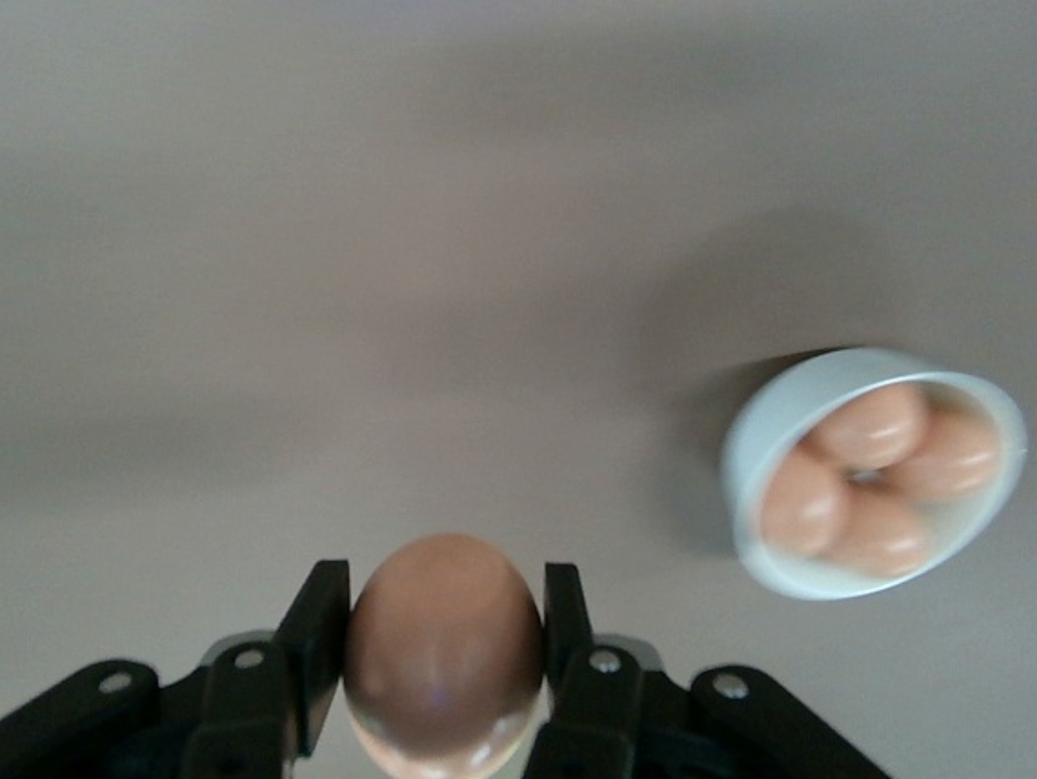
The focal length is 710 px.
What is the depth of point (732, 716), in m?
0.10
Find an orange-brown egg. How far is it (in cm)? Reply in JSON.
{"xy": [874, 432], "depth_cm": 27.6}
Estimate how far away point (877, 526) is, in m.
0.30
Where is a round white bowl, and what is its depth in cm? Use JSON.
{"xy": [812, 388], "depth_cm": 29.4}
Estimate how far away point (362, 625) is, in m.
0.14
